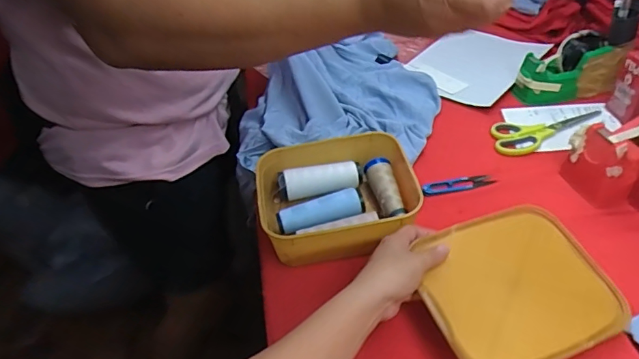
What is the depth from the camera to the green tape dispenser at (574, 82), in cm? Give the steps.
Opposite edges: (513, 85), (628, 52)
Real size across the line of sight ≈ 19.6 cm
Size in pixels = √((628 − 513)² + (85 − 52)²) = 120 px
Focal length ≈ 470 px
Depth = focal length × real size / size in pixels = 470 × 19.6 / 120 = 76.8 cm
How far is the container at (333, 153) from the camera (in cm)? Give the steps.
Opposite edges: (258, 211), (420, 184)
Real size across the line of sight ≈ 21.4 cm
Size in pixels = √((420 − 258)² + (211 − 184)²) = 164 px
Depth = focal length × real size / size in pixels = 470 × 21.4 / 164 = 61.3 cm
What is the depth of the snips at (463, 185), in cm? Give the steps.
Opposite edges: (422, 192), (496, 179)
Real size across the line of sight ≈ 10.4 cm
Size in pixels = √((496 − 422)² + (192 − 179)²) = 75 px
Depth = focal length × real size / size in pixels = 470 × 10.4 / 75 = 65.2 cm
